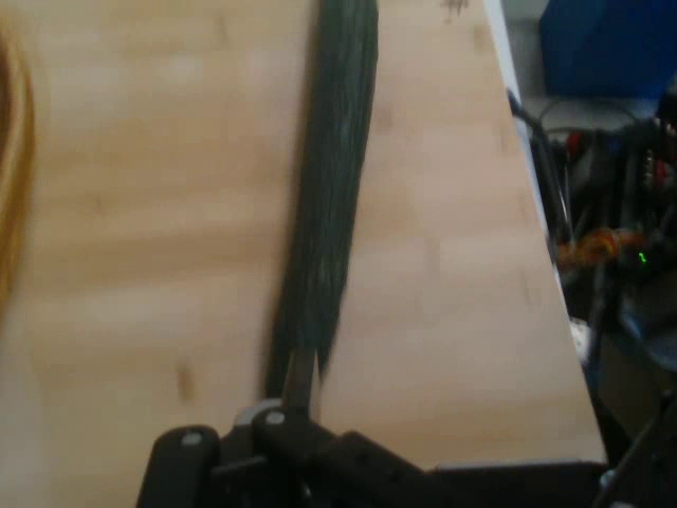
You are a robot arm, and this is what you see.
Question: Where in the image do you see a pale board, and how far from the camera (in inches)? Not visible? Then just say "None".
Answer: (159, 213), 15.0 inches

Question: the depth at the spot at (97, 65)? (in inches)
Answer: In camera coordinates, the spot at (97, 65) has a depth of 16.0 inches.

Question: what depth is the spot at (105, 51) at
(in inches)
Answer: The camera's distance to the spot at (105, 51) comes out to 16.1 inches.

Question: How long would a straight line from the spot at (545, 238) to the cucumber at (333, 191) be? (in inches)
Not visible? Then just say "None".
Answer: As the crow flies, the spot at (545, 238) to the cucumber at (333, 191) is 5.4 inches.

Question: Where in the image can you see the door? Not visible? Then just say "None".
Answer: None

